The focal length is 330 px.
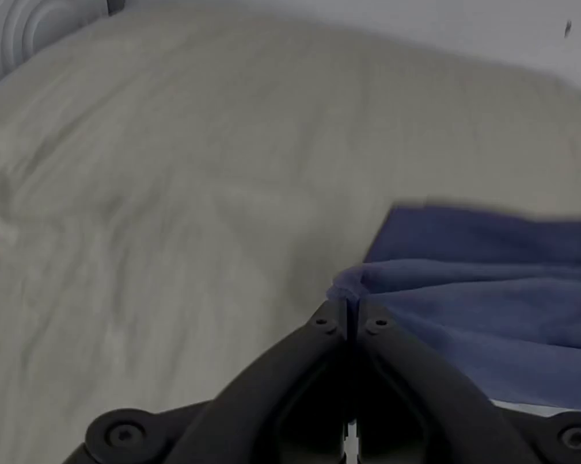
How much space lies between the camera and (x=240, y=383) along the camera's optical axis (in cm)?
7.4

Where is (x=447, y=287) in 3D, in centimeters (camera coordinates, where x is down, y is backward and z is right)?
(6.0, -29.0, 14.8)

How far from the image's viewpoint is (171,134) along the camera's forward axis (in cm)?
43.7

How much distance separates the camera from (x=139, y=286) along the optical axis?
309 mm

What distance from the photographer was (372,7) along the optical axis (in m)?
0.762

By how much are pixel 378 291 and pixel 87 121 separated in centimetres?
49.3

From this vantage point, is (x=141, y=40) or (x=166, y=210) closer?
(x=166, y=210)

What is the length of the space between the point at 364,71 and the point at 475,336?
542mm

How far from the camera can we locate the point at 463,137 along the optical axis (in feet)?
1.538

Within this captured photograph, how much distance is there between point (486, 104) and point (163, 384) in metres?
0.701

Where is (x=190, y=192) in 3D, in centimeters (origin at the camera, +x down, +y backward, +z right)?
(-4.2, -37.8, -11.9)

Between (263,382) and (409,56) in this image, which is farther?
(409,56)

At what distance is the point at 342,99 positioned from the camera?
0.511m

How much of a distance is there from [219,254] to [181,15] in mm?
783

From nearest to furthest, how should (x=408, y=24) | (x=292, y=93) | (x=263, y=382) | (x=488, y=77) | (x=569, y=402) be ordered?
(x=263, y=382)
(x=569, y=402)
(x=292, y=93)
(x=488, y=77)
(x=408, y=24)

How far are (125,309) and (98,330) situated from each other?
0.118 feet

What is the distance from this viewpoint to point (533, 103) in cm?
57.0

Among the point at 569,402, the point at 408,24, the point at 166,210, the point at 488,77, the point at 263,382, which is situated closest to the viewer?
the point at 263,382

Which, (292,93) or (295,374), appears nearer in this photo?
(295,374)

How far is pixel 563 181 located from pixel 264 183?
482 millimetres

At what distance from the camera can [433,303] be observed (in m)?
0.283

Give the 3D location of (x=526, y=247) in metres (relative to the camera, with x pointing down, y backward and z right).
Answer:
(0.032, -0.322, 0.275)

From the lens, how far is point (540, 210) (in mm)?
373
